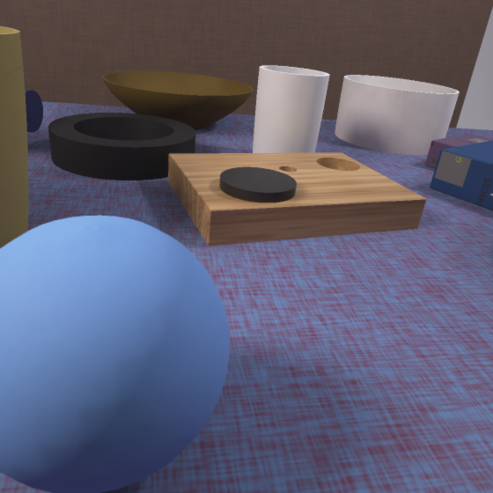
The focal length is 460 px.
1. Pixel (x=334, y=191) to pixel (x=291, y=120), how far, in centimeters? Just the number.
10.4
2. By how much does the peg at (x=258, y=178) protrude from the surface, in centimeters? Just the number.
0.6
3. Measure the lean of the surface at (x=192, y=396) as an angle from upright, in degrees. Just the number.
13
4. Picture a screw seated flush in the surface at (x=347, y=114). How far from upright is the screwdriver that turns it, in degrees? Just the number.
89
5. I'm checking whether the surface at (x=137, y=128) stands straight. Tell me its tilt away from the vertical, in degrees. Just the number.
0
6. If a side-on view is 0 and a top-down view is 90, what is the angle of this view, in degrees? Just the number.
27
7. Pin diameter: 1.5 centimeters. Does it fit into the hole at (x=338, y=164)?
Yes
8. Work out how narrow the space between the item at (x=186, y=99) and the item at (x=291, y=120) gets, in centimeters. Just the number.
4.6
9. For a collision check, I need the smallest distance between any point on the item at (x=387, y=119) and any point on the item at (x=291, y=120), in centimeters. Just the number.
9.4
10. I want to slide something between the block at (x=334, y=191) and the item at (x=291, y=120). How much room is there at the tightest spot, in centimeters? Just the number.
1.7
